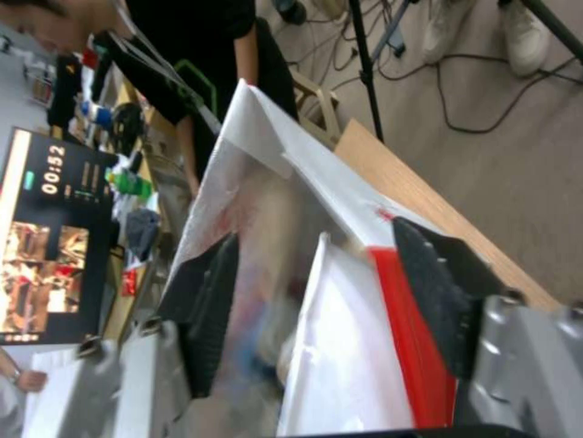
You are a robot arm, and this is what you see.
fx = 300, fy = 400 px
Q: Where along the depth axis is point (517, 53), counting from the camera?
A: Around 1049 mm.
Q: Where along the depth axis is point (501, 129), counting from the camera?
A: Around 1095 mm.
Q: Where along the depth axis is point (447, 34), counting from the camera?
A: Around 1264 mm.
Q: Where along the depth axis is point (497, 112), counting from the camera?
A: Around 1115 mm.
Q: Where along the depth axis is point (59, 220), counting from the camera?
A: Around 1251 mm.
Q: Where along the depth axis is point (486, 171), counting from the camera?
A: Around 1107 mm.
